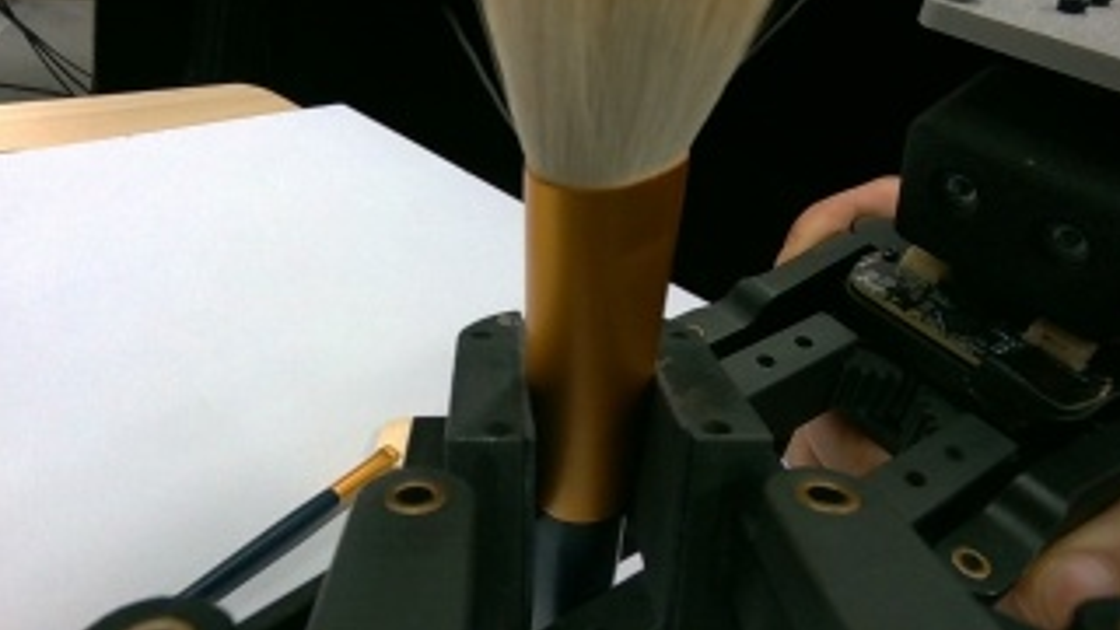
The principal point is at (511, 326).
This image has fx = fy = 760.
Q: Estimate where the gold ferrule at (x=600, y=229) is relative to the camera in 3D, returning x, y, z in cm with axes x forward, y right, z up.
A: 7.7, 0.9, 1.0
